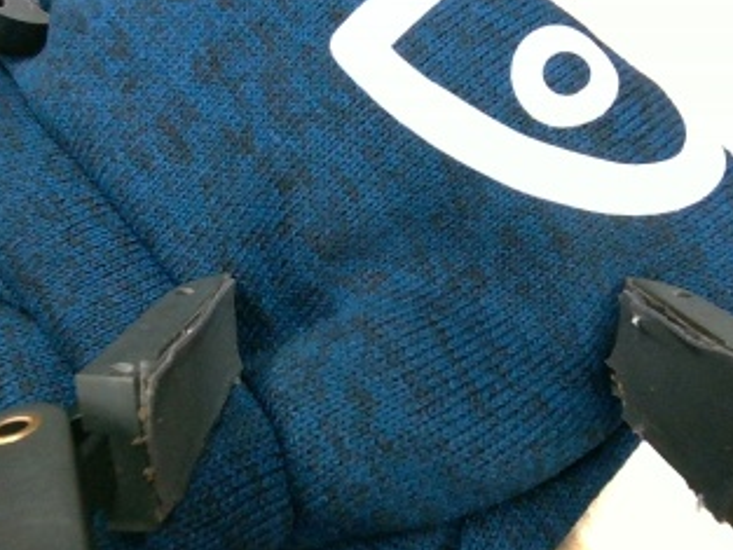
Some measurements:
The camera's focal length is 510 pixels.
1. Checking: how far is the garment near (x=413, y=321) from my camera right now? Answer in a sentence.
Its depth is about 3.8 inches.
2. From where the camera stands, is the surface at (x=706, y=403) or the surface at (x=324, y=221) closer? Answer in a sentence.
The closer one is the surface at (x=706, y=403).
3. In this photo, does the surface at (x=432, y=59) lie less than 7.9 inches from the point the shot was taken from? Yes or no?
yes
4. need distance the garment near (x=413, y=321) to the surface at (x=106, y=235)
Tell me briefly.
Approximately 2.5 inches.
5. At what distance from the camera does the surface at (x=546, y=148) appear? Tell me briefly.
4.6 inches or so.
